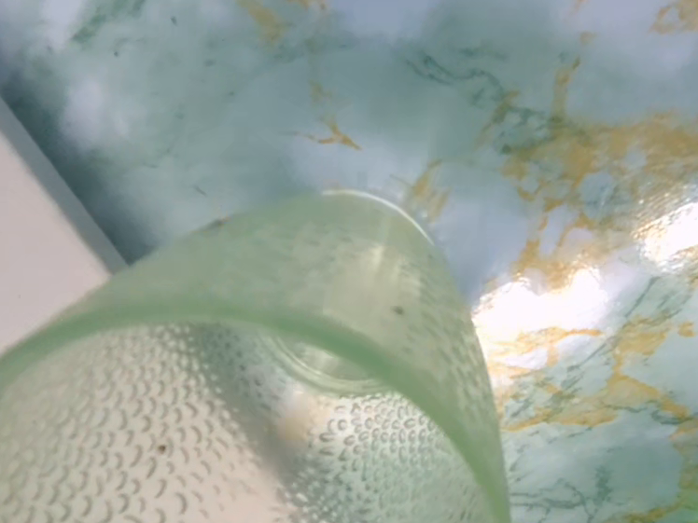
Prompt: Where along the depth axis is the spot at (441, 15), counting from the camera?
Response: 13.3 cm

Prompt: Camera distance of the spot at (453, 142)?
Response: 14.0 cm

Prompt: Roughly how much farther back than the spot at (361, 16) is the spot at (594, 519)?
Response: 2.6 cm

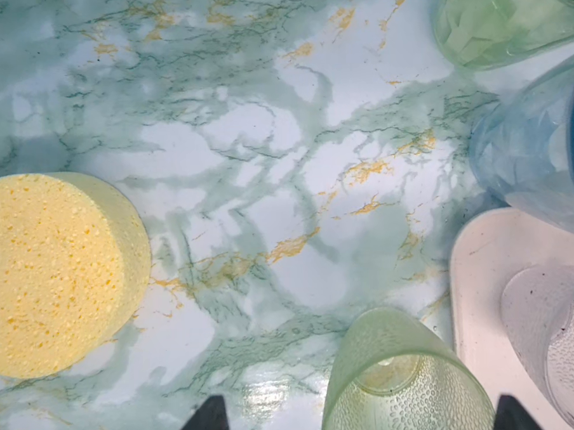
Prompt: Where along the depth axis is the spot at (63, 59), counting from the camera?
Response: 28.3 cm

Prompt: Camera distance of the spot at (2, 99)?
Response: 28.9 cm

